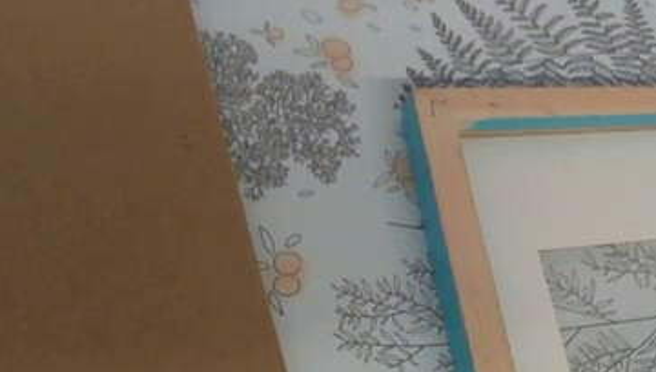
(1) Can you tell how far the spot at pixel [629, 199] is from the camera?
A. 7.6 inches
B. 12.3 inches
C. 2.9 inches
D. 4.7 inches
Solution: B.
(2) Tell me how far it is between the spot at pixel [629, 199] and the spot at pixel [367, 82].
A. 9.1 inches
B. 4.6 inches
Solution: B.
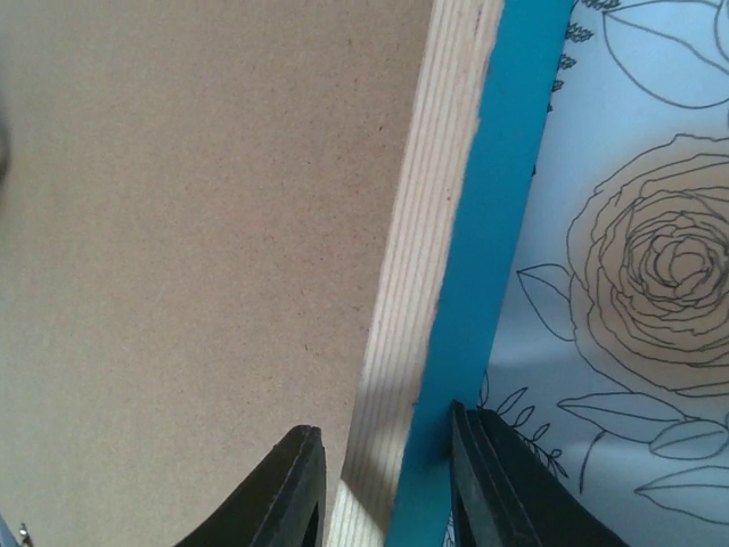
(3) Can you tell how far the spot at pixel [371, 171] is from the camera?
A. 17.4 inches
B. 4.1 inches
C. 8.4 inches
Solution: B.
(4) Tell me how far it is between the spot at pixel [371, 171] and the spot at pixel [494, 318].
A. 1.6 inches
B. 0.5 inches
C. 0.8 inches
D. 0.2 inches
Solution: A.
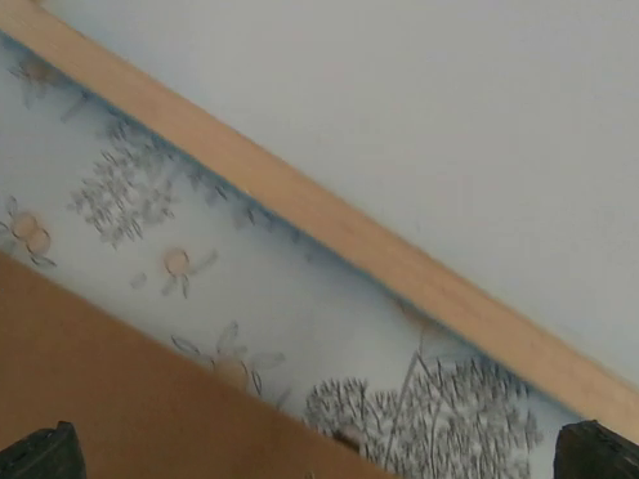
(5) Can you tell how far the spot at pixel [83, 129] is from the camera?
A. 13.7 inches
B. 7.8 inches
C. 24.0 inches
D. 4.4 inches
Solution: B.
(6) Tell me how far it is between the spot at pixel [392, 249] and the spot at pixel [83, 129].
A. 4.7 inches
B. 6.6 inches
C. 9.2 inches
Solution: A.
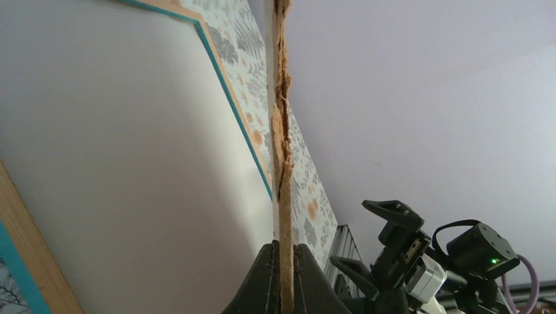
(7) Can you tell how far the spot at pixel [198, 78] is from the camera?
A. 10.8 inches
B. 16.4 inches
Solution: B.
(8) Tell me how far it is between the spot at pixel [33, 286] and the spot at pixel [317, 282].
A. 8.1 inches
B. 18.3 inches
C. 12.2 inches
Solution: A.
